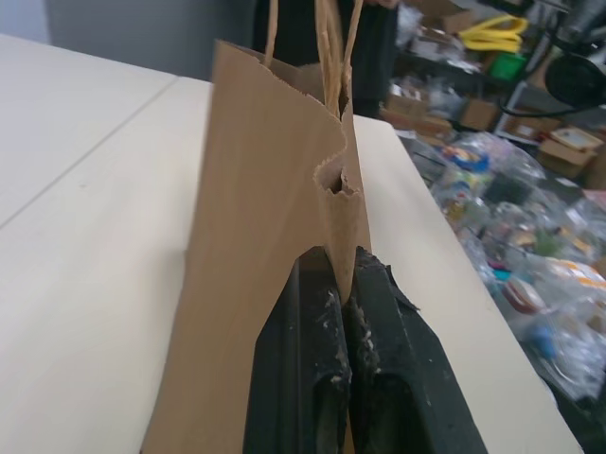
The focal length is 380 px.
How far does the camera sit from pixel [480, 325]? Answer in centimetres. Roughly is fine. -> 29
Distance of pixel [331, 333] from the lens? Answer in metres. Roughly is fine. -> 0.06
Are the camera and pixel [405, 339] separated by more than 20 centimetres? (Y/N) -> N
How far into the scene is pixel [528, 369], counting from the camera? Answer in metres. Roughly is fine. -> 0.27
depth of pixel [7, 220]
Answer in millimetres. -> 252
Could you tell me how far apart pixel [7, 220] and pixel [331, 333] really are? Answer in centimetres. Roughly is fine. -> 28
